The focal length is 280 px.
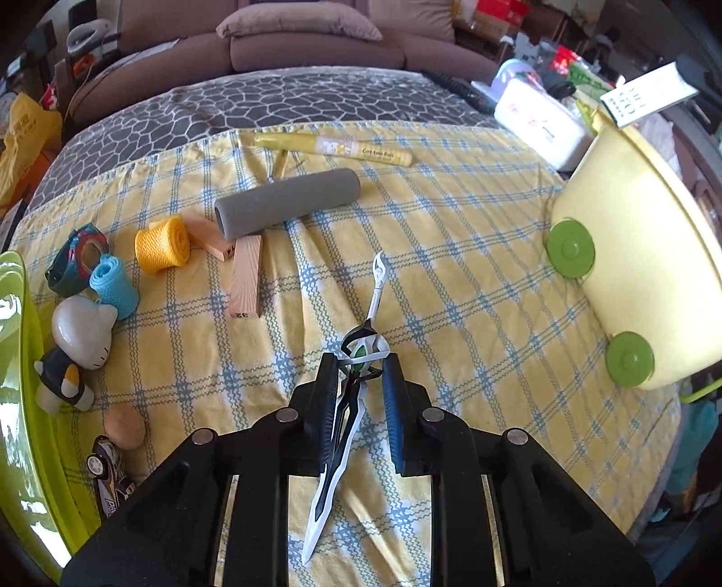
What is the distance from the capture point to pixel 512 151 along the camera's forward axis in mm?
325

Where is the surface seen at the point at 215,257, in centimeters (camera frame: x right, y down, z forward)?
(-9.1, -2.2, 16.0)

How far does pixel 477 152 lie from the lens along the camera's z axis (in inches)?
11.57

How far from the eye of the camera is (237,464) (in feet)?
0.209

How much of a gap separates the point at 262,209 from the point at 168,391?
11.6 cm

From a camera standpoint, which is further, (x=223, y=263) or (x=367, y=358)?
(x=223, y=263)

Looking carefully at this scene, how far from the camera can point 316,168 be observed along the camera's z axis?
0.220 m

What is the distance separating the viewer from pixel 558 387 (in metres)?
0.155

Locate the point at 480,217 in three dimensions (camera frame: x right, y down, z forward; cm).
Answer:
(10.8, -6.6, 22.7)

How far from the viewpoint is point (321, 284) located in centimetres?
15.8

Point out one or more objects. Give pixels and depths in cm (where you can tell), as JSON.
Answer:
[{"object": "yellow roll", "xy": [163, 244], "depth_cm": 12.9}, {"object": "green tray", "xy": [18, 407]}, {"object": "blue roll", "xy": [113, 285]}, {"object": "black-and-white toy sword", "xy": [350, 400], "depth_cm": 11.6}, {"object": "wooden block", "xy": [246, 278], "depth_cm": 14.8}, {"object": "yellow pen-like tube", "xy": [334, 149], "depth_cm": 22.3}]

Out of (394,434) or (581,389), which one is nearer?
(394,434)

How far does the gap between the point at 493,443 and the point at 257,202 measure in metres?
0.164

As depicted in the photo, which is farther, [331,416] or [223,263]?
[223,263]

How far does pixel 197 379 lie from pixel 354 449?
8.6 cm

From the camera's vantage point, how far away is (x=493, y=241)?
0.703 ft

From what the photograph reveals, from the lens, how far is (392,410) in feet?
0.283

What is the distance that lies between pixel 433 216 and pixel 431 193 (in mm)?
33
